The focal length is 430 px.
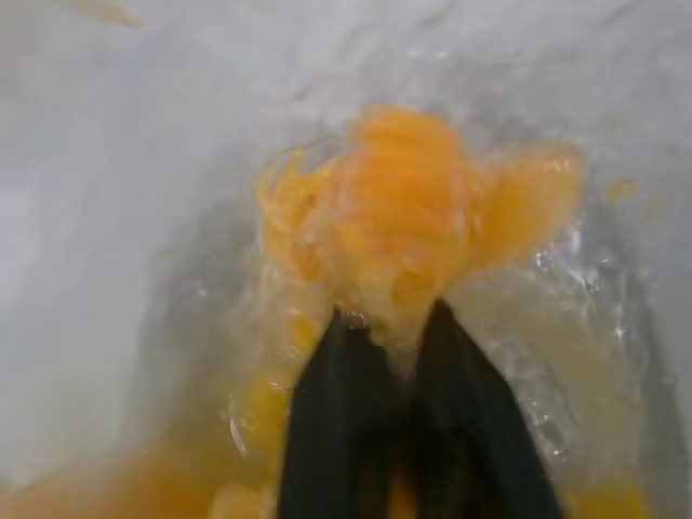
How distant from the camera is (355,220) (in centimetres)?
7.6

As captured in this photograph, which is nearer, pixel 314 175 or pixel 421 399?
pixel 421 399

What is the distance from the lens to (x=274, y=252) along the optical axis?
101mm

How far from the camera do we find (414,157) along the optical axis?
0.082 meters

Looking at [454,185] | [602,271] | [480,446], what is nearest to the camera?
[480,446]

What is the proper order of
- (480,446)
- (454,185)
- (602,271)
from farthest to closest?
1. (602,271)
2. (454,185)
3. (480,446)

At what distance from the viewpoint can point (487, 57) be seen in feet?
0.386

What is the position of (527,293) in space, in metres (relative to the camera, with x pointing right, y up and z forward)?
(0.040, -0.007, 0.094)

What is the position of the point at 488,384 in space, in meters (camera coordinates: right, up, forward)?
(0.023, -0.020, 0.067)

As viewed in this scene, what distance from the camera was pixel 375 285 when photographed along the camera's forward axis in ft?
0.241

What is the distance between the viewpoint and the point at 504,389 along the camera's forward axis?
0.067 meters

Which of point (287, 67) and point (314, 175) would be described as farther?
point (287, 67)

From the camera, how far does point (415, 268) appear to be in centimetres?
7.4

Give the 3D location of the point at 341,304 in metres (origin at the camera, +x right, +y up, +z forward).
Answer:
(-0.001, -0.008, 0.079)

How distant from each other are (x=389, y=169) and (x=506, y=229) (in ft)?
0.094

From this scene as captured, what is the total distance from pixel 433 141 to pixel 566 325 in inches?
2.12

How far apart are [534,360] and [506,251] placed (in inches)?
1.07

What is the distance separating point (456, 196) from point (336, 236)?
0.024m

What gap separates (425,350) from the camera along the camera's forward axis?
6.9 centimetres

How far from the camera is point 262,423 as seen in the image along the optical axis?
0.323 feet

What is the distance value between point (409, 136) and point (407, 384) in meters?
0.048

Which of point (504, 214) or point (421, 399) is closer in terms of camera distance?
point (421, 399)
